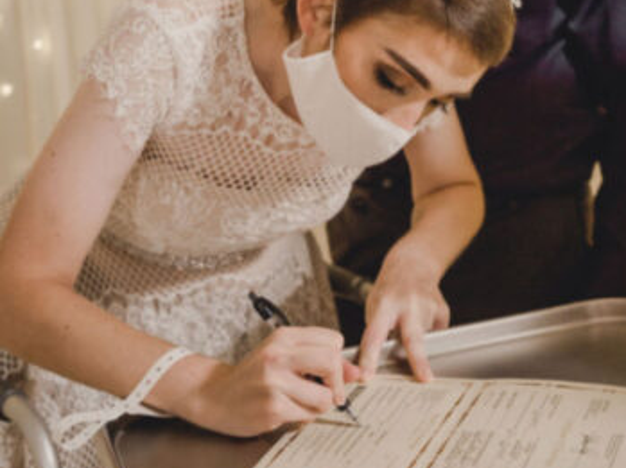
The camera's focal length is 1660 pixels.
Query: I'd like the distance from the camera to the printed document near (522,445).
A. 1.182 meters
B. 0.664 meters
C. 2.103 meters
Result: A
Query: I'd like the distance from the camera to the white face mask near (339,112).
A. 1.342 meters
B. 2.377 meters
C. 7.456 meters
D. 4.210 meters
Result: A
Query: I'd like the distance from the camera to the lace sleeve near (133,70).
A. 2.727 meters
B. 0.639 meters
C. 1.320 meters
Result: C
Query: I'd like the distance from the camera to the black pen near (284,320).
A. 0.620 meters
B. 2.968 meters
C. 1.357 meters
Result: C
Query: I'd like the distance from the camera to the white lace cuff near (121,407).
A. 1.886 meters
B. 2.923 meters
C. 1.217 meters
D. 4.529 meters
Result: C
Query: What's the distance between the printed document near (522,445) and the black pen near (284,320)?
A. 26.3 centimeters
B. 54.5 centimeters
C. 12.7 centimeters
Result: A
